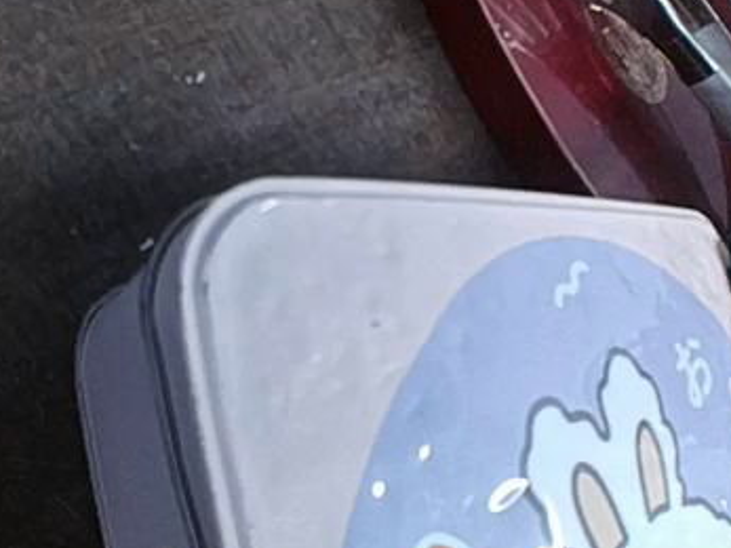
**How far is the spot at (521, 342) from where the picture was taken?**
About 12.3 centimeters.

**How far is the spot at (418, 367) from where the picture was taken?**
About 10.8 centimeters.

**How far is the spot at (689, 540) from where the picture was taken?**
About 13.9 centimeters.

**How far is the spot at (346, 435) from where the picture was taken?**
About 9.7 centimeters.

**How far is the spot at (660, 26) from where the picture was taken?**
About 28.8 centimeters.

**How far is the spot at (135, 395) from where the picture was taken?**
About 10.9 centimeters.

